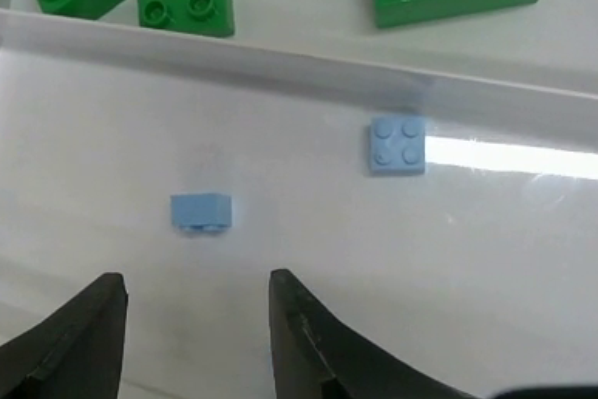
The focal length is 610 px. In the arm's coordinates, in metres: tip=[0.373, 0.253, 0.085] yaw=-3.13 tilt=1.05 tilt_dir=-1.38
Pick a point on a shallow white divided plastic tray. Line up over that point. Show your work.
Shallow white divided plastic tray: at (543, 259)
Where the gripper would land: (254, 287)
Gap right in the image ≈ 0.087 m
Gap up in the image ≈ 0.006 m
Image right, in the arm's axes = (cos(yaw), sin(yaw)) = (cos(-3.13), sin(-3.13)) = (-1.000, -0.012)
Image up, in the arm's axes = (-sin(yaw), cos(yaw)) = (0.012, -1.000)
Move = gap right * image right + gap up * image up = 0.087 * (-1.000, -0.012) + 0.006 * (0.012, -1.000) = (-0.087, -0.007) m
Goal = tip + move = (0.373, 0.253) + (-0.087, -0.007) = (0.286, 0.246) m
Length of the move = sqrt((-0.087)^2 + (-0.007)^2) = 0.087 m
Lined up before moving (within 0.02 m)? 0.087 >= 0.02, so no
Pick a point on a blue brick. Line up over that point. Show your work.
Blue brick: at (394, 135)
Where the gripper would land: (254, 287)
Gap right in the image ≈ 0.048 m
Gap up in the image ≈ 0.044 m
Image right, in the arm's axes = (cos(yaw), sin(yaw)) = (cos(-3.13), sin(-3.13)) = (-1.000, -0.012)
Image up, in the arm's axes = (-sin(yaw), cos(yaw)) = (0.012, -1.000)
Move = gap right * image right + gap up * image up = 0.048 * (-1.000, -0.012) + 0.044 * (0.012, -1.000) = (-0.047, -0.045) m
Goal = tip + move = (0.373, 0.253) + (-0.047, -0.045) = (0.326, 0.208) m
Length of the move = sqrt((-0.047)^2 + (-0.045)^2) = 0.065 m
Lined up before moving (within 0.02 m)? 0.065 >= 0.02, so no
